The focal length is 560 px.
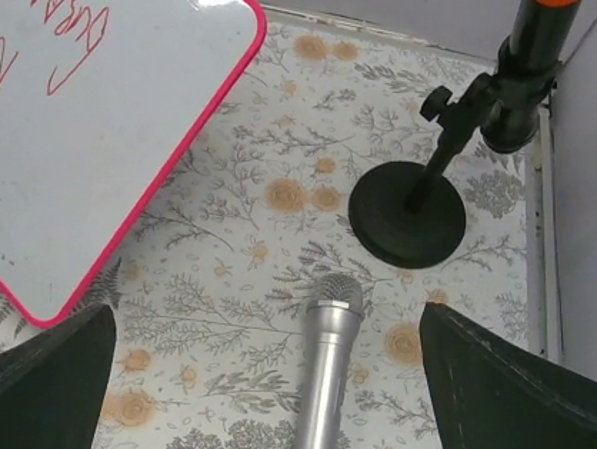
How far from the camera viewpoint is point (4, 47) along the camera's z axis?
0.45 m

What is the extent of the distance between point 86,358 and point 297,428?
1.133ft

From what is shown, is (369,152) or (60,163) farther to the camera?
(369,152)

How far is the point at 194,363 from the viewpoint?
46.5cm

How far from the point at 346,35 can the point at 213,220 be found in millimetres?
298

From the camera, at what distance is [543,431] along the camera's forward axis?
8.4cm

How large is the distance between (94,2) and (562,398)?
0.44 metres

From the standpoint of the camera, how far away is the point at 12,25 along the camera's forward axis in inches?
17.81

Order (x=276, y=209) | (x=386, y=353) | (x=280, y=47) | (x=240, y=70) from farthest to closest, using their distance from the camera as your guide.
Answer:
(x=280, y=47) > (x=276, y=209) > (x=386, y=353) > (x=240, y=70)

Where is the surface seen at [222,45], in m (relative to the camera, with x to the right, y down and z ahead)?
(-0.054, -0.125, 0.394)

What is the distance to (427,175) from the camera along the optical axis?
49.2 cm

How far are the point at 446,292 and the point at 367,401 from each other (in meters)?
0.13

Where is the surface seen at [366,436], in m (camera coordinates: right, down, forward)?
(0.055, 0.174, 0.455)

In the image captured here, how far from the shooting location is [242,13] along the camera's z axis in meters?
0.39

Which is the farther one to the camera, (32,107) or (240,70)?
(32,107)

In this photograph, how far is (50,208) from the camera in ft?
1.42

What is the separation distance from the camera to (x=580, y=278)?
0.55m
